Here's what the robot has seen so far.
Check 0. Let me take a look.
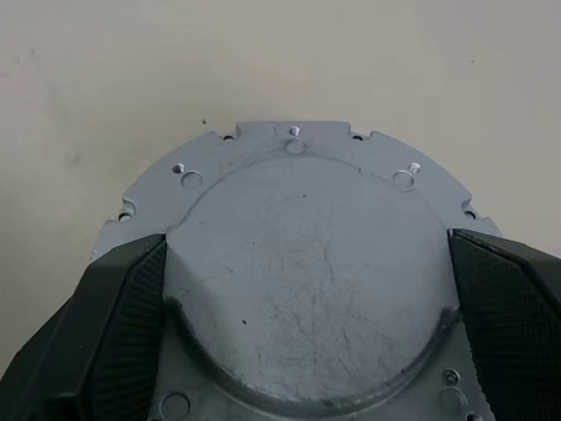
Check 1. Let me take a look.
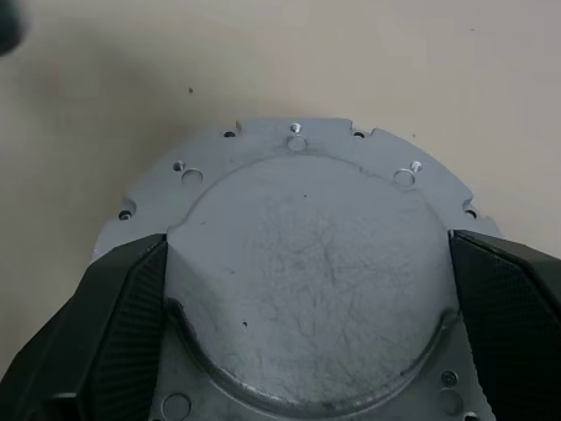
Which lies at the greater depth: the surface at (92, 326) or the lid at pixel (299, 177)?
Seen from the camera, of the surface at (92, 326) and the lid at pixel (299, 177) the further one is the lid at pixel (299, 177).
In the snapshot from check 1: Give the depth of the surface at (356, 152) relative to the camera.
The scene depth at the surface at (356, 152) is 11.3 cm.
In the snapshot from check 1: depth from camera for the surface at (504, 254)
The distance between the lens and the surface at (504, 254) is 8.1 cm.
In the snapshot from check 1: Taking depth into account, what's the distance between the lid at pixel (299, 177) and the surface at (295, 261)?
Measured in 3D, the distance from the lid at pixel (299, 177) to the surface at (295, 261) is 1.9 cm.
